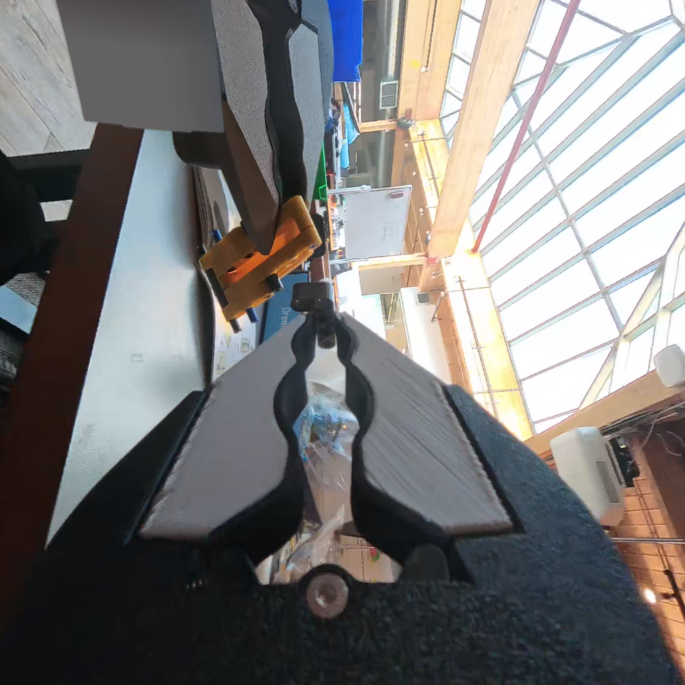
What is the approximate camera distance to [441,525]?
0.064 metres

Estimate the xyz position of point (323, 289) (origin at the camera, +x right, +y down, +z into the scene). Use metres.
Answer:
(-0.007, -0.018, 0.134)

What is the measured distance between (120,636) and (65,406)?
0.134m

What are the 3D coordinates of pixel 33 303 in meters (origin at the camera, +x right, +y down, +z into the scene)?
(-0.798, -0.099, 0.942)

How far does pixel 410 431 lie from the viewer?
0.275 ft

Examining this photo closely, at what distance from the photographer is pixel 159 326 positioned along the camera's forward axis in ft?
0.739

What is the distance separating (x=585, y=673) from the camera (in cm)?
4.4

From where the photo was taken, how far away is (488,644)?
4.6 centimetres

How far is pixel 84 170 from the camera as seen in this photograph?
0.698 feet

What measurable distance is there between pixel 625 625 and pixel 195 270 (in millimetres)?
302

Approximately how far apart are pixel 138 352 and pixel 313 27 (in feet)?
0.606

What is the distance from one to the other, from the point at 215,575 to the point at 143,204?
223 millimetres

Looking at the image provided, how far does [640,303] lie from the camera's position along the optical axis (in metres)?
4.867

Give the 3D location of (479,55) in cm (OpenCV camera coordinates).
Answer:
(171.7, -362.6, 497.7)

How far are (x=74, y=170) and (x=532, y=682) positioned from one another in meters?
0.946

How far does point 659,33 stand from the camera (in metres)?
5.174

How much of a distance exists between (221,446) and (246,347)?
12.37 inches

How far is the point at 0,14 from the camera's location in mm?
944
